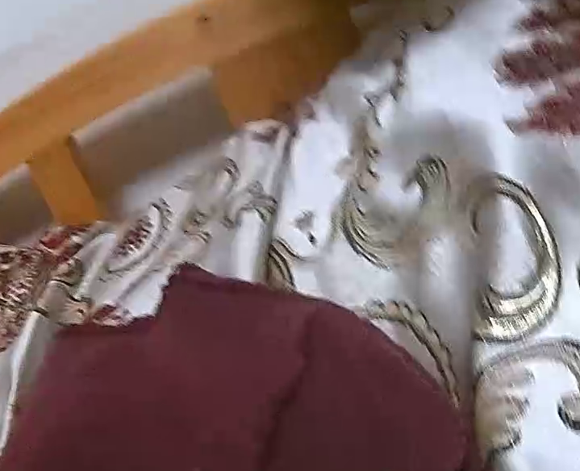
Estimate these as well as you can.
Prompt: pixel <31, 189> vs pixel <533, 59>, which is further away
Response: pixel <31, 189>

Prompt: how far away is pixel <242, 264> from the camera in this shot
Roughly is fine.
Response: 12 inches

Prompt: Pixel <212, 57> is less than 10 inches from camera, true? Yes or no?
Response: no

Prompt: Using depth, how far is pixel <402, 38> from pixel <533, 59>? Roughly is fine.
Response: 5 inches

